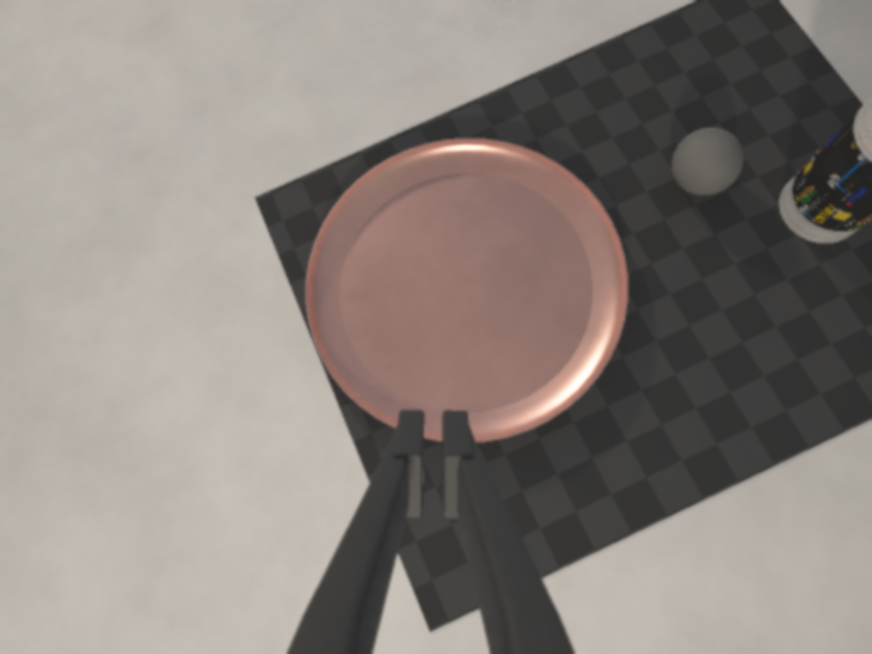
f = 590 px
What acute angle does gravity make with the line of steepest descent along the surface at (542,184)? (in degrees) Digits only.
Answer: 70
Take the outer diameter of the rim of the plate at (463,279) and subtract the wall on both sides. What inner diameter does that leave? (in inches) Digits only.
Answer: 6.9
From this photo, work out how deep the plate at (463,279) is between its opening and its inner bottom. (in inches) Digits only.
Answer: 0.4
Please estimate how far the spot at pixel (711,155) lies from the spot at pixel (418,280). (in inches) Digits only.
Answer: 6.7
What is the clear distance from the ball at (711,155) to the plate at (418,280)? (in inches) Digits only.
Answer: 1.7
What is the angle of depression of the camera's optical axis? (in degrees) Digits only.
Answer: 74
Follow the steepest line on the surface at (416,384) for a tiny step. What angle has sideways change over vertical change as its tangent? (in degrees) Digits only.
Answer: 90
